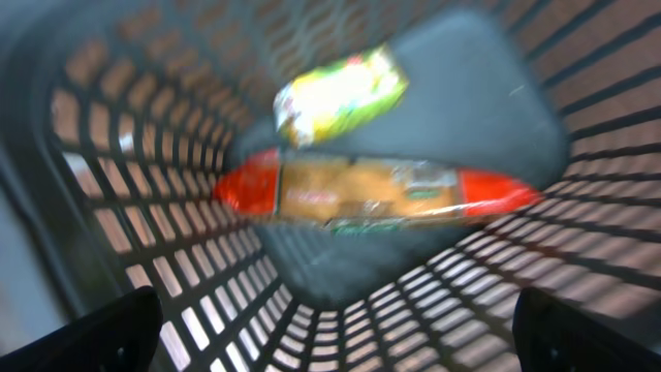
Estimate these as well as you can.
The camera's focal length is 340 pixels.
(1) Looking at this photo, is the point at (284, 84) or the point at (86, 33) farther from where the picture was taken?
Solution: the point at (284, 84)
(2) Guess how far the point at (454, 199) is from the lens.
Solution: 32.3 cm
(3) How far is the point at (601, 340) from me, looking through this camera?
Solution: 6.3 cm
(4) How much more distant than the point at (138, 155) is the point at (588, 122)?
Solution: 10.3 cm
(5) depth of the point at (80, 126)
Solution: 18.5 cm
